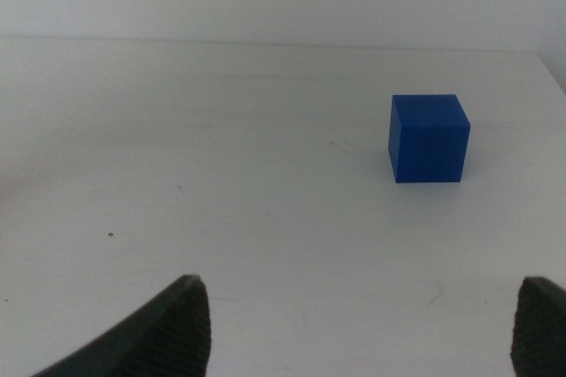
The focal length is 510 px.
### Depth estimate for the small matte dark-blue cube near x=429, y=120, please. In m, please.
It's roughly 0.376 meters from the lens.

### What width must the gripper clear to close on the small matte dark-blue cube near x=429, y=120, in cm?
5.9 centimeters

